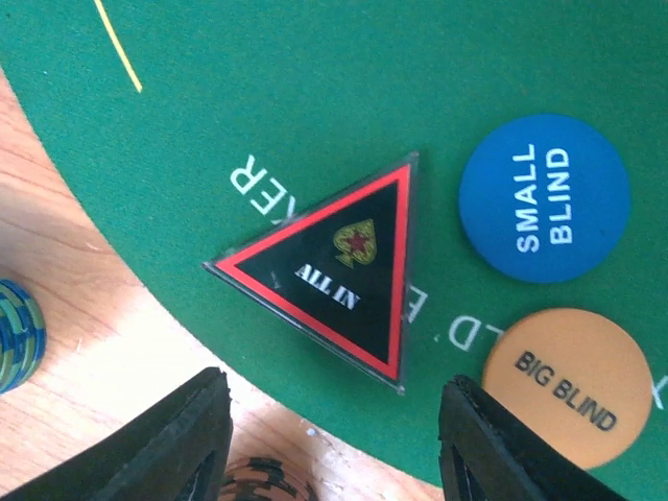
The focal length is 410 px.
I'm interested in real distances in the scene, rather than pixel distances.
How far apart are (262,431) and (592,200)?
0.123m

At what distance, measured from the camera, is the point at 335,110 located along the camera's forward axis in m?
0.123

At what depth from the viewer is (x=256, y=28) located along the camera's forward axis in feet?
0.401

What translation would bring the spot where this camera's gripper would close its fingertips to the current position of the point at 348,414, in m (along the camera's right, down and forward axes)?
(0.003, 0.018, 0.033)

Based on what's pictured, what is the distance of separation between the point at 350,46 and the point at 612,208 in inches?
3.53

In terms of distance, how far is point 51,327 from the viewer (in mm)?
133

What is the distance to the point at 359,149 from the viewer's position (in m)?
0.123

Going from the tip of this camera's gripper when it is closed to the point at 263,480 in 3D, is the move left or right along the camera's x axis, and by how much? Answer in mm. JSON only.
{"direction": "left", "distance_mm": 22}

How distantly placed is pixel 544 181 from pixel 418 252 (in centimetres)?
4.1

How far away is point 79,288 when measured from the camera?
0.132 meters

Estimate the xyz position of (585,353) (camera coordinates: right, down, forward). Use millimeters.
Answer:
(74, 31, 119)

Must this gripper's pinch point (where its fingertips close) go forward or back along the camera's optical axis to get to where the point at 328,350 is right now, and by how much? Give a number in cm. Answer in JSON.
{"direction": "forward", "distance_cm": 3.2}

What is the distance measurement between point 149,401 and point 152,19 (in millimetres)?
120

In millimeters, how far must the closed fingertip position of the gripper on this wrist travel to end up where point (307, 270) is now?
35

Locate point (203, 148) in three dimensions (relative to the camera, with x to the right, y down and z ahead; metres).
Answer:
(-0.040, -0.031, 0.125)

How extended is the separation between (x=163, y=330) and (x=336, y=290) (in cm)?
6.0

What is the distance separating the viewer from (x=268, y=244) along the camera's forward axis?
11.5 centimetres

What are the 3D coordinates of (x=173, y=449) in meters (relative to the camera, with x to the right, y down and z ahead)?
(-0.025, 0.031, 0.063)

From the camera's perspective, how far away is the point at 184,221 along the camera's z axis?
12.7cm

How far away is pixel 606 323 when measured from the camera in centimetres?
11.9

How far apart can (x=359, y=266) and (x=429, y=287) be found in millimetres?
25

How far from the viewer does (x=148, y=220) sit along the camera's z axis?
0.417 ft
